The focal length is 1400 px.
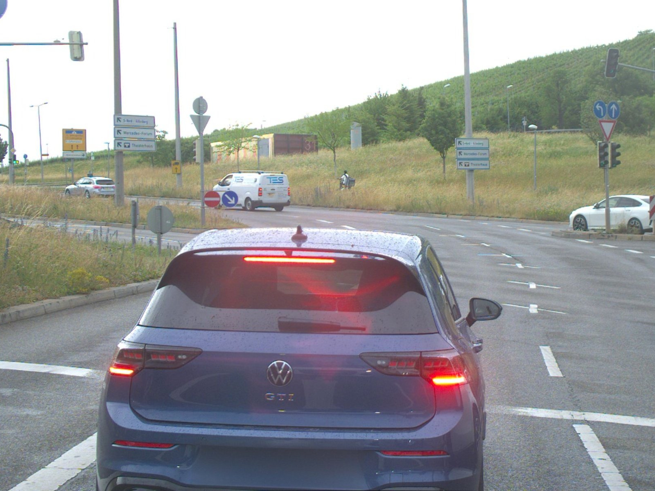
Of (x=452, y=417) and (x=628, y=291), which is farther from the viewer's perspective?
(x=628, y=291)

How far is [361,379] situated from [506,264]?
26.7 meters

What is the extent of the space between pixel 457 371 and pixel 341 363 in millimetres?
481

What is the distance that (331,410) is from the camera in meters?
5.74

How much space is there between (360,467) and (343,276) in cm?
78

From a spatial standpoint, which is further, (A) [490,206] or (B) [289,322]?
(A) [490,206]

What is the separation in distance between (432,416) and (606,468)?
337 centimetres

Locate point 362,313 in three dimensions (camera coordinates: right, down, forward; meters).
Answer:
(0.14, 0.28, 5.83)

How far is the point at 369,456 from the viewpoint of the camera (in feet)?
18.7

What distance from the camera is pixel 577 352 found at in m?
15.9

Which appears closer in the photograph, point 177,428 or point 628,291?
point 177,428

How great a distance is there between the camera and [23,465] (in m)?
8.35

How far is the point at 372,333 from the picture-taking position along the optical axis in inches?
229

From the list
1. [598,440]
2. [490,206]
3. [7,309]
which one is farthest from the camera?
[490,206]

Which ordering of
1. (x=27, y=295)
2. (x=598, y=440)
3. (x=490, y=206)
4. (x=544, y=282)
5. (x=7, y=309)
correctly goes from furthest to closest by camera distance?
(x=490, y=206) > (x=544, y=282) > (x=27, y=295) > (x=7, y=309) > (x=598, y=440)

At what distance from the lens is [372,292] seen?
577 cm

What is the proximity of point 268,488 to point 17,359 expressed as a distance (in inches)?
340

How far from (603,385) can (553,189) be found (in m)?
63.3

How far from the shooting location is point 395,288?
19.2 feet

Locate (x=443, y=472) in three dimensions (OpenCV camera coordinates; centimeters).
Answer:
(47, 92, 572)

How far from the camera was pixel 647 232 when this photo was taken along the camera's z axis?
146 feet

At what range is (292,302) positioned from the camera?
19.2 ft

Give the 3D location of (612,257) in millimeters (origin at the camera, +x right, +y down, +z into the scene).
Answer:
(6952, 288, 34144)
